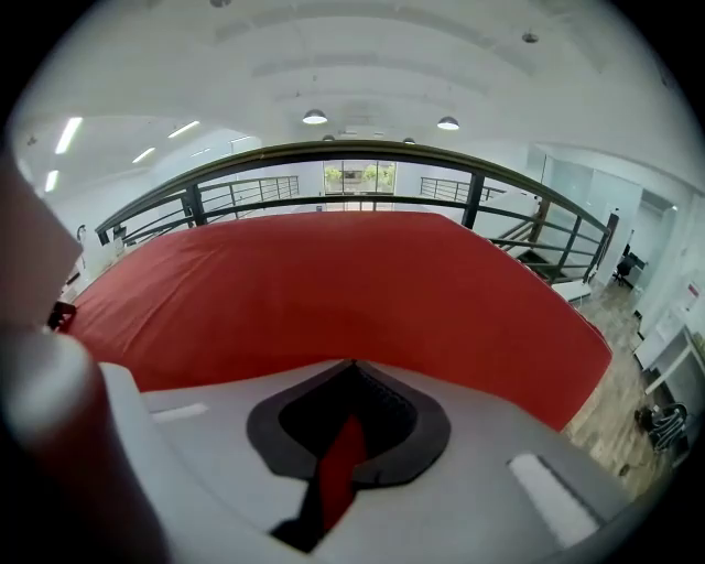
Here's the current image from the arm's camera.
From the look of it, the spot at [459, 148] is 13 feet from the camera.
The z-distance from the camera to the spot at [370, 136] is 17 feet.
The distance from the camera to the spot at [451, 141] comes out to 14 feet.
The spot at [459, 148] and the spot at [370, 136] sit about 11 feet from each other.
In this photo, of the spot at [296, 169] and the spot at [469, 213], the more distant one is the spot at [296, 169].
